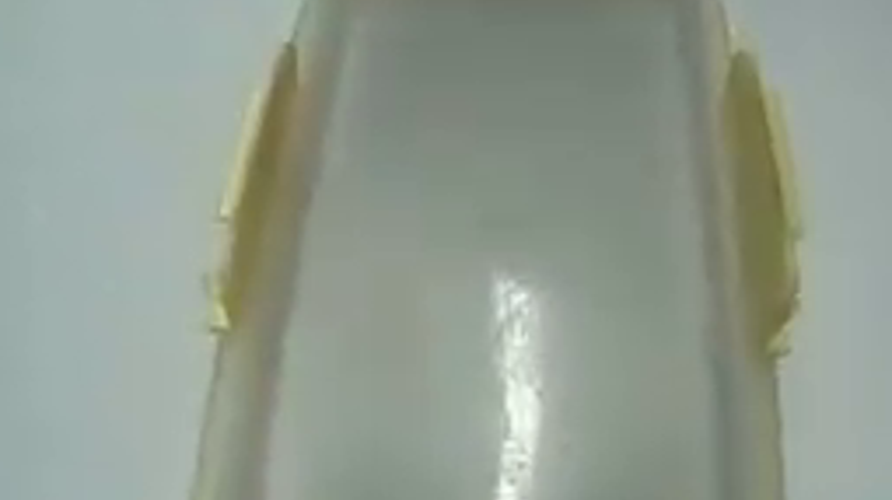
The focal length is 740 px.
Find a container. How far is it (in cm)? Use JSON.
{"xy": [494, 477], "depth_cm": 13.8}
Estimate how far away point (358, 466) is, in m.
0.14
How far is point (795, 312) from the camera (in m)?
0.15
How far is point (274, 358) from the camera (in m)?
0.15
